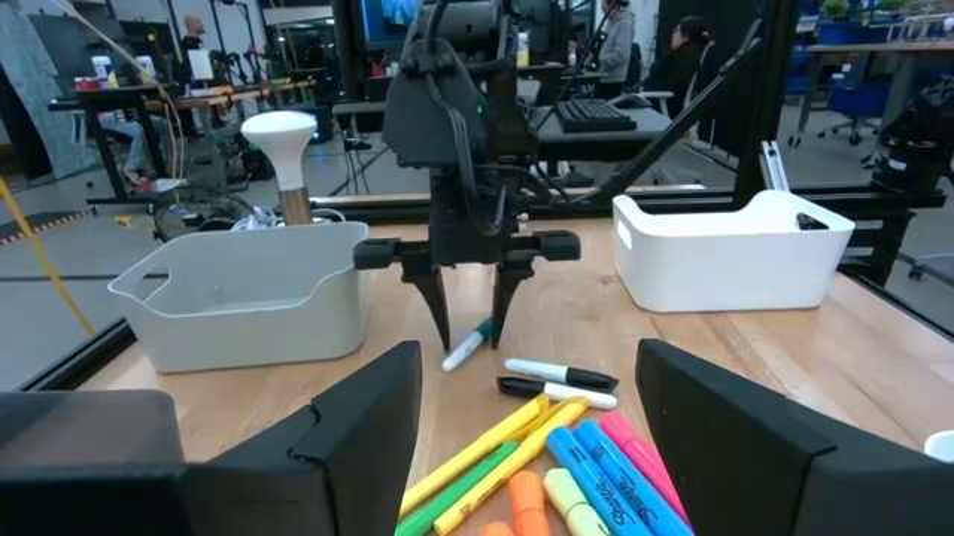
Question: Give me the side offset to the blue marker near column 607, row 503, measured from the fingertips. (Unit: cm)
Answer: right by 5.5cm

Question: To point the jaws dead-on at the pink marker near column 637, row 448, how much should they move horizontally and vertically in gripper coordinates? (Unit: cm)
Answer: right by 8.2cm / down by 14.0cm

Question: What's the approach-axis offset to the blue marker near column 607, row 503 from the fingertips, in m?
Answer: approx. 0.098m

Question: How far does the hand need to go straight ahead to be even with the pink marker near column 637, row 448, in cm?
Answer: approx. 13.6cm

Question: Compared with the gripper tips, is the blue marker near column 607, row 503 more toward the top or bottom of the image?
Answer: bottom

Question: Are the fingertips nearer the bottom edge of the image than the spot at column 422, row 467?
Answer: no

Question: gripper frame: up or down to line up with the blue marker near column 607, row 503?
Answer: down

